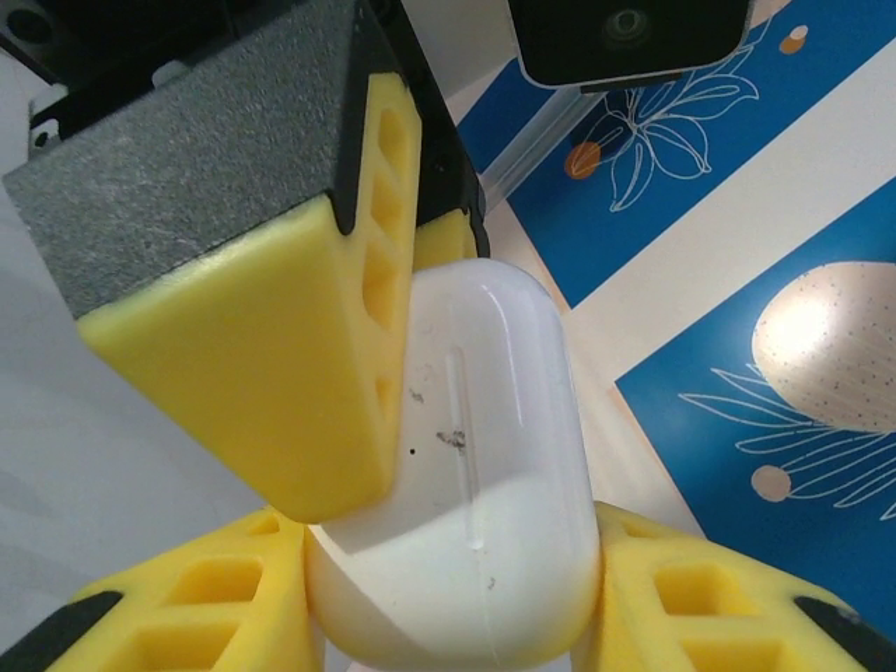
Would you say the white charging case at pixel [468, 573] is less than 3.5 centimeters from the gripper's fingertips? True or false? true
